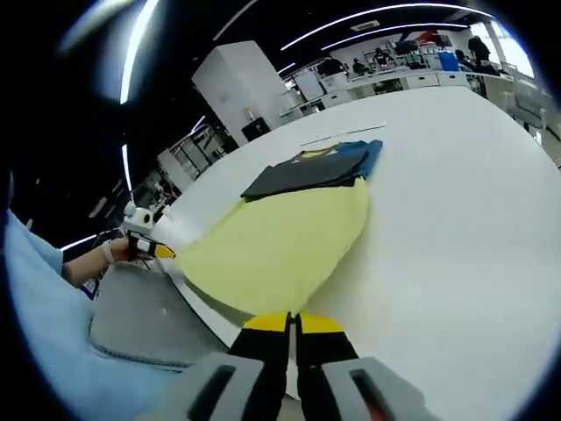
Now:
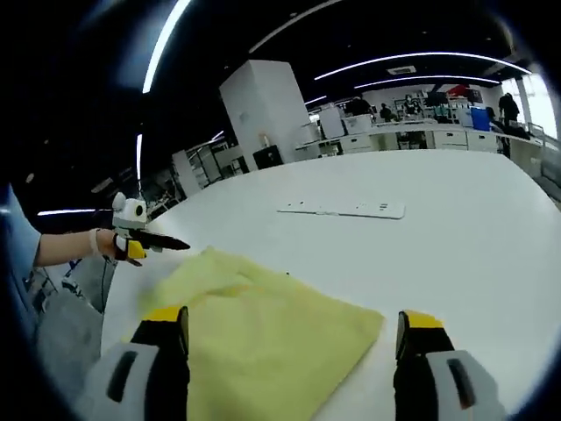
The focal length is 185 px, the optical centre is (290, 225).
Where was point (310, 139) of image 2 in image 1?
[293, 104]
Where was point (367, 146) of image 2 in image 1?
[347, 100]
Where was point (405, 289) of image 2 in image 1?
[392, 147]
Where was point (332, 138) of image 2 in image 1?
[313, 99]
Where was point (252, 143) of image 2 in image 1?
[238, 120]
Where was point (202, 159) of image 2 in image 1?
[187, 152]
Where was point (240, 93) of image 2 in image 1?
[215, 78]
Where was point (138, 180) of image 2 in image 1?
[130, 191]
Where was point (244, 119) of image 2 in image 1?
[224, 100]
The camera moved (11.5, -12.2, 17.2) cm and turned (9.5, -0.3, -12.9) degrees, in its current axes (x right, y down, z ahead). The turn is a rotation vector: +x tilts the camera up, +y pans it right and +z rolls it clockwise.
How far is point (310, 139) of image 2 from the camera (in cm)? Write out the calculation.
Match in image 1: (293, 104)
Lens distortion: too large to triangulate
Depth ≈ 238.2 cm
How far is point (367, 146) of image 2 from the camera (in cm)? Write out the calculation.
Match in image 1: (347, 100)
Lens distortion: too large to triangulate
Depth ≈ 188.0 cm
